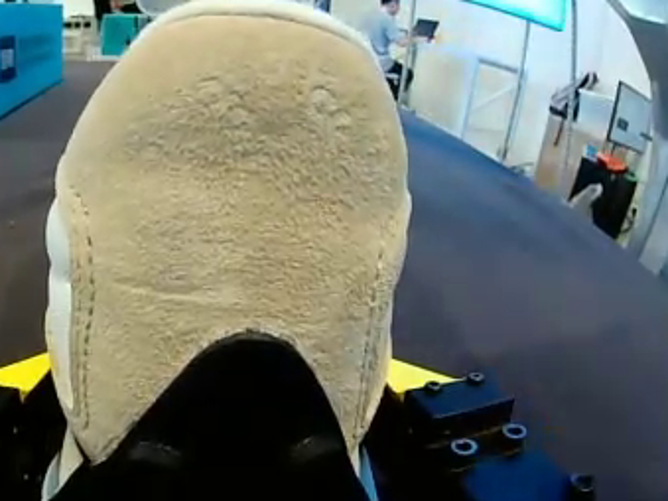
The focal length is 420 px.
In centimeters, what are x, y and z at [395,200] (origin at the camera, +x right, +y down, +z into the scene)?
(1.4, -1.1, 9.3)

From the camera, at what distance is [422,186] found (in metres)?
0.386

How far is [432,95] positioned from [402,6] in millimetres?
933

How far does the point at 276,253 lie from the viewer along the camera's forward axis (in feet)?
0.267

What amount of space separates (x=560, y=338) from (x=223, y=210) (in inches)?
8.58

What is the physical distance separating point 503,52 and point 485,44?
0.218m

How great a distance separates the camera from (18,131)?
0.316 meters

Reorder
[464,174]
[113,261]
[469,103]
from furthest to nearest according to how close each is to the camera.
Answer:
1. [469,103]
2. [464,174]
3. [113,261]

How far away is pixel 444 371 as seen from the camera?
0.581 feet

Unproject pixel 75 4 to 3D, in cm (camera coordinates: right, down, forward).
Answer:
(-372.4, -374.2, 460.4)

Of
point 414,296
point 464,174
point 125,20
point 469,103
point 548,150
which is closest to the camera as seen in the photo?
point 414,296

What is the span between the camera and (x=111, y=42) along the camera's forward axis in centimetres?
120.6

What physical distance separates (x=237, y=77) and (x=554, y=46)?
3513 mm

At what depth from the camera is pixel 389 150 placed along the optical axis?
0.089m

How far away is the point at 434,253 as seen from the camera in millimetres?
273

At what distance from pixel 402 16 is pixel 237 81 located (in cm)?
422.0

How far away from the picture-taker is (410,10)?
341.6 cm

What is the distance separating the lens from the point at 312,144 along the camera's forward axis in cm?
8.1

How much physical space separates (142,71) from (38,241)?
0.557 ft

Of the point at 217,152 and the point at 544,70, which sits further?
the point at 544,70

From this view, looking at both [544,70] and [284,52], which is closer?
[284,52]

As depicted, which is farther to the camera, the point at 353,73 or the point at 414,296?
the point at 414,296

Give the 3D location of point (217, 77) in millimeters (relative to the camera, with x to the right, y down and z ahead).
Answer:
(-21, -33, 72)
